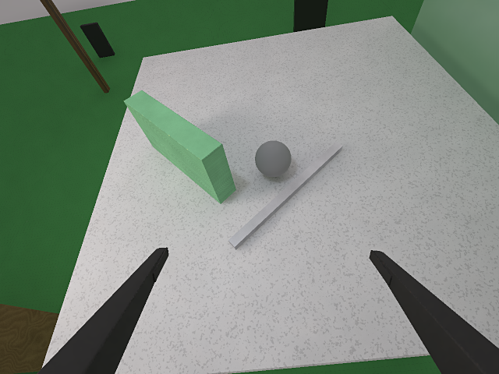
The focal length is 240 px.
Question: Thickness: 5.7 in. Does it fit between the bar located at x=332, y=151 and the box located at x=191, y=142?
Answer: No.

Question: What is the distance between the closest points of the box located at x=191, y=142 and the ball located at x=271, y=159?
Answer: 2.0 in.

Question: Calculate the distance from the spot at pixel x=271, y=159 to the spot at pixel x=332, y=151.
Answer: 5.2 in.

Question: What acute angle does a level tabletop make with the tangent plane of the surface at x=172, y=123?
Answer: 0 deg.

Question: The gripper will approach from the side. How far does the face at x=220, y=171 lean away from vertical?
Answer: 0 deg.

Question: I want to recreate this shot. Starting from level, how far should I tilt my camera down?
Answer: 55 deg.

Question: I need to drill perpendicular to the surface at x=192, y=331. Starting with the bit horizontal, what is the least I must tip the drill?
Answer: 90 deg.

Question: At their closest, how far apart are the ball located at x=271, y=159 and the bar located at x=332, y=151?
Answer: 0.8 in.

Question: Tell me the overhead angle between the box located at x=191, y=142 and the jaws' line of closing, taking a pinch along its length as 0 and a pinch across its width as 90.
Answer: 43 deg.

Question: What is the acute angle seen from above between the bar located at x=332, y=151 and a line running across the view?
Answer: 43 deg.

